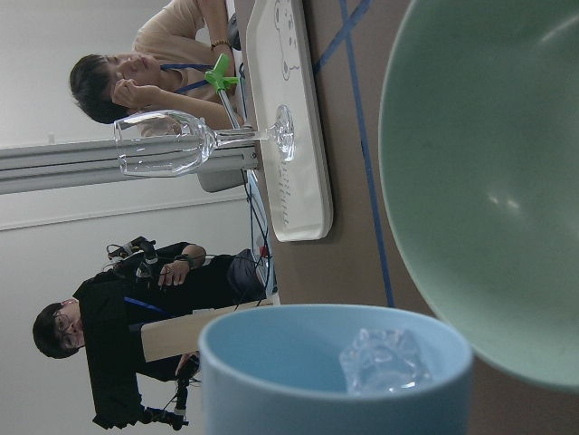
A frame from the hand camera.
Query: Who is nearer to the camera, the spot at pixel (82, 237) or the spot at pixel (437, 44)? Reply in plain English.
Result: the spot at pixel (437, 44)
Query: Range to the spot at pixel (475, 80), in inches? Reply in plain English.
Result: It's about 6.9 in away.
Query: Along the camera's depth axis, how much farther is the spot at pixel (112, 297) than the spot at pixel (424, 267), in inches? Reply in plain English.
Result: Close to 40.2 in.
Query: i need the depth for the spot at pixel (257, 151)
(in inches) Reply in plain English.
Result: It's 27.1 in away.
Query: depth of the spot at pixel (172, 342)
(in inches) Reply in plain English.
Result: Approximately 48.6 in.
